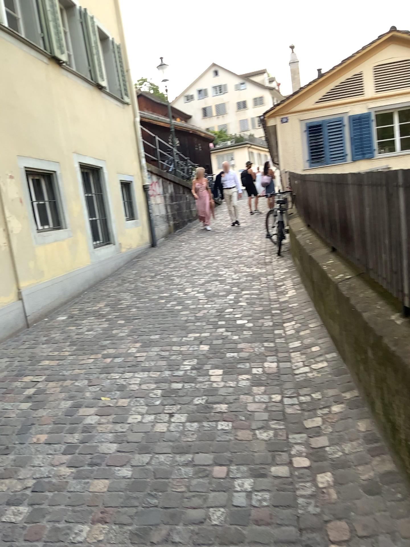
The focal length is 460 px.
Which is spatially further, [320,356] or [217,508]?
[320,356]

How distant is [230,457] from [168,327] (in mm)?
2229

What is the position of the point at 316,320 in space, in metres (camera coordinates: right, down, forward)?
(0.99, 0.43, 4.07)

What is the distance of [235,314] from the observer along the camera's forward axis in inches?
183

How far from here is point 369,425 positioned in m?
2.37

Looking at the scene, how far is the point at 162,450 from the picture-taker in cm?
246

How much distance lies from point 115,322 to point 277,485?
3013 mm

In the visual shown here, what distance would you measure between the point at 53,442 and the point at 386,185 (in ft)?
7.45

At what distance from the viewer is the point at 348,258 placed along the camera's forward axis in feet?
10.3

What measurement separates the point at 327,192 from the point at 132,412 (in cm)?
222

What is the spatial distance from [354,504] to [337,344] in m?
1.42

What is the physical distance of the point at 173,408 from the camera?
9.51 feet

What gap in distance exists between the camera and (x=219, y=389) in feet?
10.2

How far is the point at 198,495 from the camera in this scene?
2.09 meters

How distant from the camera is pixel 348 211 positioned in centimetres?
293

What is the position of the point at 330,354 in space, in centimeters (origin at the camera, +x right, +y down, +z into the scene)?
(90, 60, 328)

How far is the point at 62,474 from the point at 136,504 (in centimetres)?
50

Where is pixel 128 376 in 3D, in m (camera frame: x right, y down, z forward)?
(-0.59, 0.78, 3.44)

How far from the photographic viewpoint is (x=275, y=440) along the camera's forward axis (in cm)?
245

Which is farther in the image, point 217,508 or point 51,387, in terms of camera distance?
point 51,387
